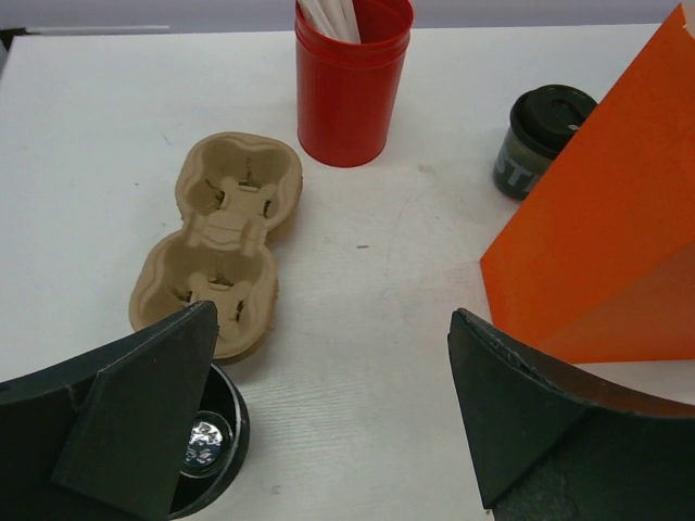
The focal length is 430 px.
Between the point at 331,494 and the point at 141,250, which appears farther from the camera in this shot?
the point at 141,250

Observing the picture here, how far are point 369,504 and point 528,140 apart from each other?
13.52 inches

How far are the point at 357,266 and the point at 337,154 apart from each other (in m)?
0.130

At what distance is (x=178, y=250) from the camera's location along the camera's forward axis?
0.352m

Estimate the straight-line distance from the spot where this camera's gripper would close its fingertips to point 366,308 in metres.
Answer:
0.256

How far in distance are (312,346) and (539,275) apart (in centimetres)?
19.7

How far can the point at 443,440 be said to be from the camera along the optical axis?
0.353 meters

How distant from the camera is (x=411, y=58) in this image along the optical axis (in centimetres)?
57.9

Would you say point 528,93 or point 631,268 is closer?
point 631,268

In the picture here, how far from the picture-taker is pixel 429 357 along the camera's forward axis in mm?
385

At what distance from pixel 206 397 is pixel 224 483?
0.071 m

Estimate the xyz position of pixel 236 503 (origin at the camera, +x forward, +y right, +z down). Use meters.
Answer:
(0.321, -0.083, 0.180)

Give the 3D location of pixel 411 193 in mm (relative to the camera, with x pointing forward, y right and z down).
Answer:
(470, 72, -79)

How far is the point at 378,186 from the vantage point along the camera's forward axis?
47.2 centimetres

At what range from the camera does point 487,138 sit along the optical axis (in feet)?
1.701

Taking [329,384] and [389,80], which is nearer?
[329,384]

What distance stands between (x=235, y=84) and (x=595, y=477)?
1.845 feet

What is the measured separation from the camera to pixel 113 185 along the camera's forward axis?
447 millimetres

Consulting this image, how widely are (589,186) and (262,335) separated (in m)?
0.244

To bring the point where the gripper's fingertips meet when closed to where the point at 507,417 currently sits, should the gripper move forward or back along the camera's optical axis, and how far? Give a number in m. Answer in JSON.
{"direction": "back", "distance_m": 0.057}

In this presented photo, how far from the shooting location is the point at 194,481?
0.293 m

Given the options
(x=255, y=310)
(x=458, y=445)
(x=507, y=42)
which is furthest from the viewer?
(x=507, y=42)

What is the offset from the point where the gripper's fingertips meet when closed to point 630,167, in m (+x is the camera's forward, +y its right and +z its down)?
(0.075, 0.157, -0.069)

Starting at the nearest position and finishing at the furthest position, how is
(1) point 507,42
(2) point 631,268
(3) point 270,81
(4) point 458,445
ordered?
(2) point 631,268, (4) point 458,445, (3) point 270,81, (1) point 507,42

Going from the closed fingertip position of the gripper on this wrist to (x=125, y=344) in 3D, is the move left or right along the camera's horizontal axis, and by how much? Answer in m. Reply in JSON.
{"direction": "left", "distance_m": 0.048}

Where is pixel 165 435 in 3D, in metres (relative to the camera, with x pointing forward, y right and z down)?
(0.109, -0.046, 0.044)

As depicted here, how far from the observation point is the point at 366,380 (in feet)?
1.218
